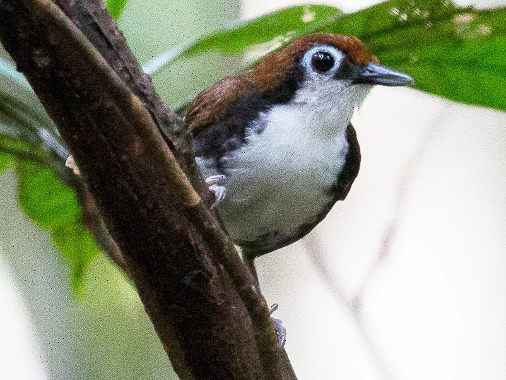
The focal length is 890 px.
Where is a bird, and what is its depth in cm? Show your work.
Pixel: (285, 137)
Edge pixels: (228, 233), (347, 36)
Size in the image = √((347 − 228)² + (233 − 36)²) = 230 px
True size ≈ 5.7 cm
Depth = focal length × true size ÷ size in the image = 890 × 5.7 ÷ 230 = 22.1 cm
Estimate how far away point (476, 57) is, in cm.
22.2
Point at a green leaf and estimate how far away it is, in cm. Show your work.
Pixel: (253, 33)
Edge pixels: (144, 67), (339, 11)
Size in the image = √((339 − 144)² + (67 − 11)²) = 203 px
True size ≈ 5.7 cm
Depth = focal length × true size ÷ size in the image = 890 × 5.7 ÷ 203 = 25.0 cm
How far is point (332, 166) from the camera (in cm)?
22.2
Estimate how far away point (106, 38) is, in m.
0.163
